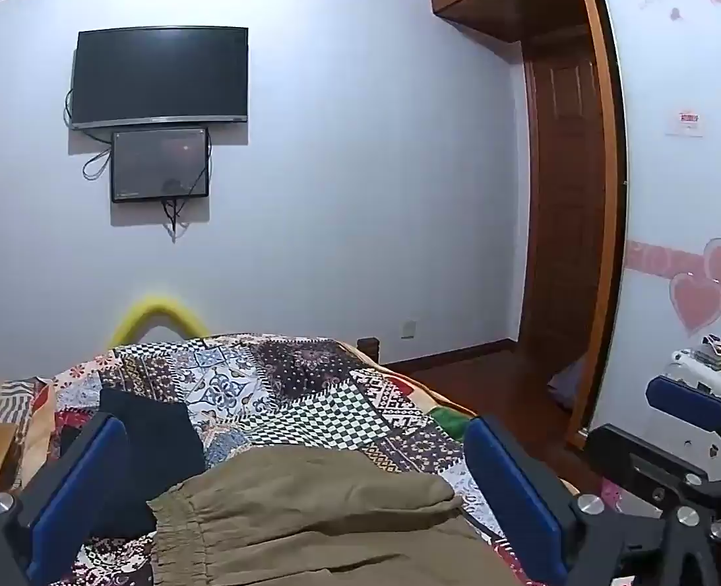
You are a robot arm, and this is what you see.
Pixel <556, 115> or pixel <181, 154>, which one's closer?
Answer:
It looks like pixel <181, 154> is nearer.
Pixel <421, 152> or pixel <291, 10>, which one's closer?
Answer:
It looks like pixel <291, 10> is nearer.
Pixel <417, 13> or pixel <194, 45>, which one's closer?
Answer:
It looks like pixel <194, 45> is nearer.
